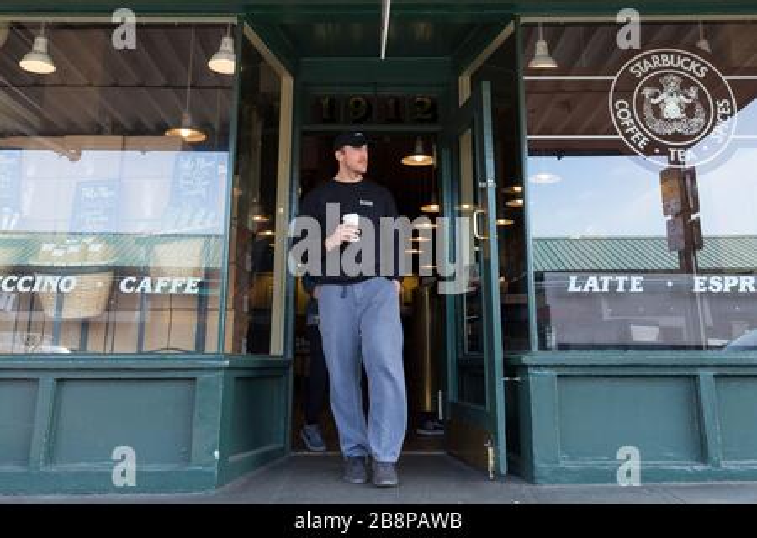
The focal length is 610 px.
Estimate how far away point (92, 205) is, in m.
3.578
